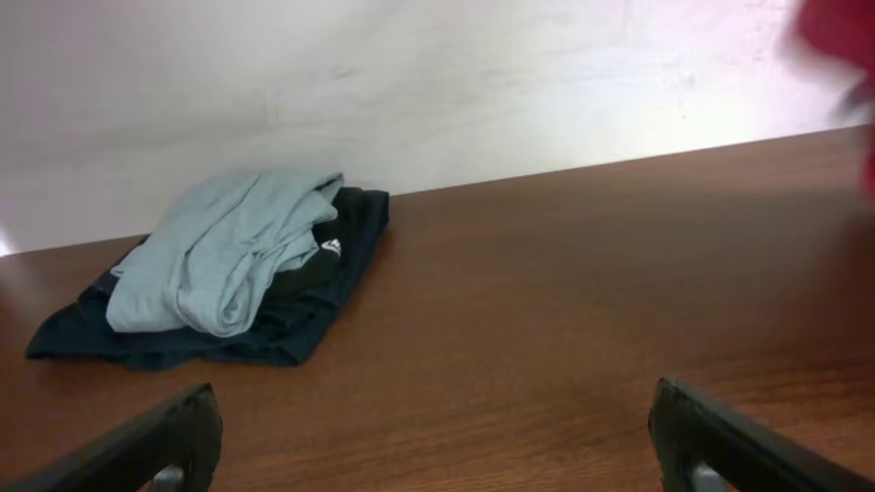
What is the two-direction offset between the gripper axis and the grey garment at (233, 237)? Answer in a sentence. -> Move 0.180 m to the left and 0.092 m down.
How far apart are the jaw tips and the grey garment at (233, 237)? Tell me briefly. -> Approximately 0.347 m.
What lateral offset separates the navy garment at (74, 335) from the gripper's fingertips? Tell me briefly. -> Just about 0.313 m to the left.
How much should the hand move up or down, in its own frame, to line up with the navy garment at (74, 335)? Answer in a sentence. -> For the arm to point straight at the navy garment at (74, 335), its up/down shift in the gripper's own frame is 0.163 m down.
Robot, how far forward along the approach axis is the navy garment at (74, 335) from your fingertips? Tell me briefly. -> 0.234 m ahead.
